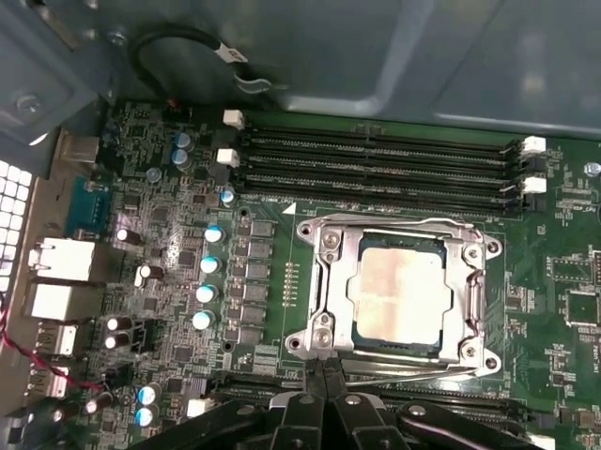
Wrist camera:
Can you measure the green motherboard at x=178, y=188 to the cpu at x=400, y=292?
They're about 12.2 cm apart.
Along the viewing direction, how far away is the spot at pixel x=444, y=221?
About 18.6 cm from the camera.
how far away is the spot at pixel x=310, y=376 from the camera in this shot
About 13.9 cm from the camera.
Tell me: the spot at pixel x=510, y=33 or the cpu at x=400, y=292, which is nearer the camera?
I'd say the spot at pixel x=510, y=33.
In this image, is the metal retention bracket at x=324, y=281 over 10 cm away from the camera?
Yes.
